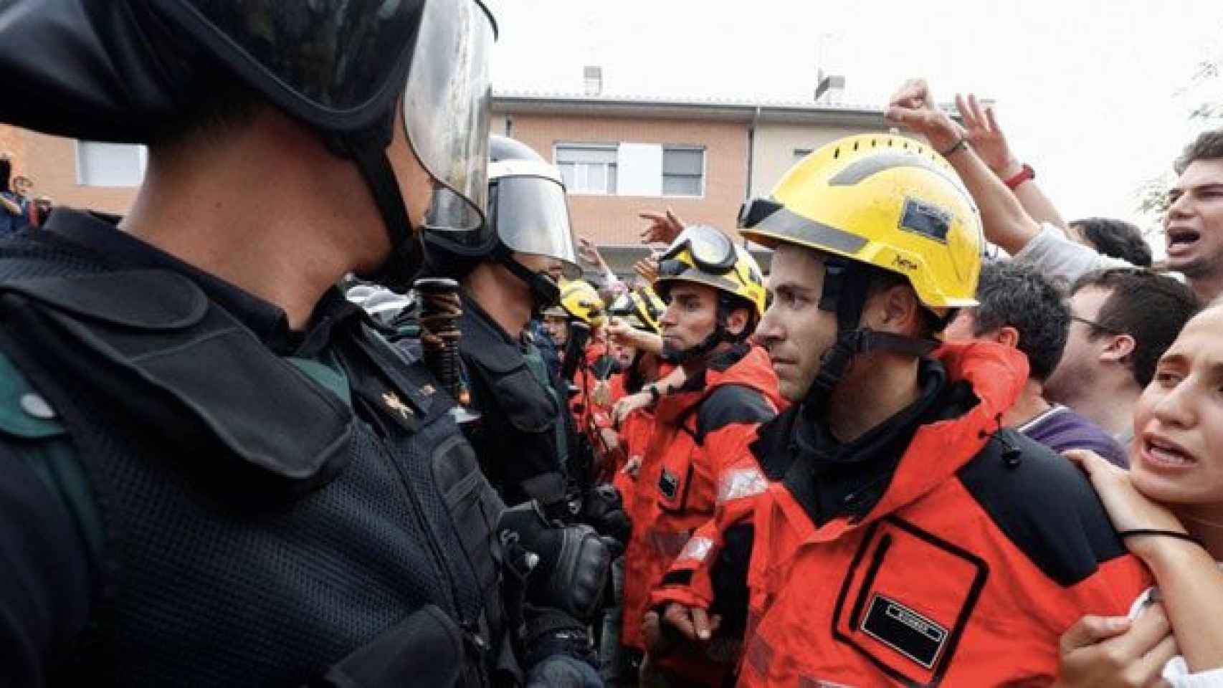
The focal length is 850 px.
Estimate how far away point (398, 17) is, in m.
0.82
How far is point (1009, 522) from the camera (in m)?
1.09
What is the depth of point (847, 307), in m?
1.30
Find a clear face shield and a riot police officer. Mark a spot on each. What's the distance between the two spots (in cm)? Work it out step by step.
Clear face shield: pixel (535, 219), depth ~ 180.0 cm
Riot police officer: pixel (507, 317), depth ~ 181.2 cm
Gap across the image ~ 21.5 cm
Depth gap = 181.2 - 180.0 = 1.2 cm
Distance = sqrt(gap across the image**2 + depth gap**2) = sqrt(21.5**2 + 1.2**2) = 21.5 cm
